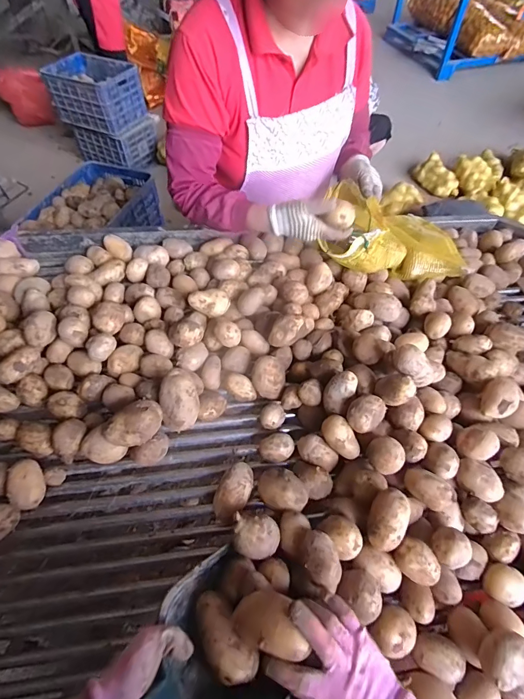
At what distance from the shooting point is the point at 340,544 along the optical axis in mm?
529

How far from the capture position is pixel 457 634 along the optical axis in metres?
0.515

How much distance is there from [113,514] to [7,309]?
48.8 cm

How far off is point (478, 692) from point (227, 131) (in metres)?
0.955

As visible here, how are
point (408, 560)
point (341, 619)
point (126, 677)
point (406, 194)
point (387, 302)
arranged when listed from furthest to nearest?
point (406, 194)
point (387, 302)
point (408, 560)
point (341, 619)
point (126, 677)

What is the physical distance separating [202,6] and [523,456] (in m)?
0.906

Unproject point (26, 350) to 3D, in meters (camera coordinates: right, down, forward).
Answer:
(-0.427, 0.002, 0.677)

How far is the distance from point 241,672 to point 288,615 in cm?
10.0

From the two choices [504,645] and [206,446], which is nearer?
[504,645]

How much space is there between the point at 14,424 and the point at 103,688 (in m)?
0.458

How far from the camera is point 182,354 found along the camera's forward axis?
739 mm

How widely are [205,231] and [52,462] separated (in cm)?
63.6

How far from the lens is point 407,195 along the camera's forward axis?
2503 millimetres

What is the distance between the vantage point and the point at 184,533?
1.966 ft

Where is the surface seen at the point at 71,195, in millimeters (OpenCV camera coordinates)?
(-804, -647, 1571)

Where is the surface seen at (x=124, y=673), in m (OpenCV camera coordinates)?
(-0.131, 0.307, 0.353)

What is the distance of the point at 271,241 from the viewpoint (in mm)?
975

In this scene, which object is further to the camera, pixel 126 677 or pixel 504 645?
pixel 504 645

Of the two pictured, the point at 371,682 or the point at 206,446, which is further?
the point at 206,446

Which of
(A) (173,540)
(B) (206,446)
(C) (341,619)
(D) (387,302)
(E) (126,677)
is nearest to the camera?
(E) (126,677)

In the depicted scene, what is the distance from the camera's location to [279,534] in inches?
21.05

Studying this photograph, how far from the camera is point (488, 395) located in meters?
0.673

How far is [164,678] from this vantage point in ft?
1.234
